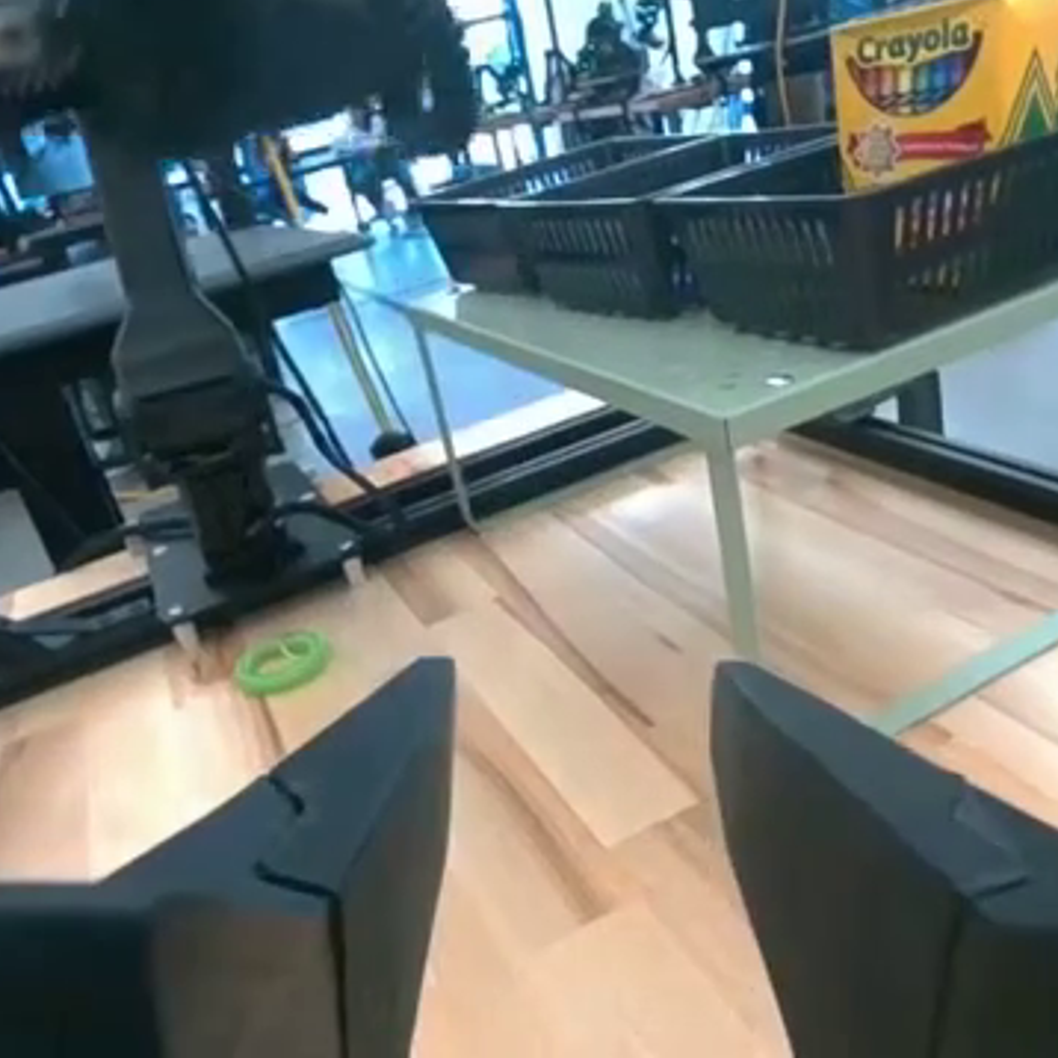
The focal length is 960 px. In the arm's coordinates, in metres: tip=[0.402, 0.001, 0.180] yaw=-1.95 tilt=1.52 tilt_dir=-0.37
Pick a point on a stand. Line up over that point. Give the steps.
Stand: pixel (749, 400)
Spot straight below the gripper: below the image
Offset right in the image ≈ 0.058 m
Offset up in the image ≈ 0.204 m
Image right, in the arm's axes = (cos(yaw), sin(yaw)) = (cos(-1.95), sin(-1.95)) = (-0.370, -0.929)
Image up, in the arm's axes = (-sin(yaw), cos(yaw)) = (0.929, -0.370)
Move = offset right × image right + offset up × image up = 0.058 × (-0.370, -0.929) + 0.204 × (0.929, -0.370) = (0.168, -0.129) m
Goal = tip + move = (0.402, 0.001) + (0.168, -0.129) = (0.570, -0.128) m
Distance to move = √(0.168² + (-0.129)²) = 0.212 m
Lined up before moving (within 0.02 m)? 0.212 ≥ 0.02, so no
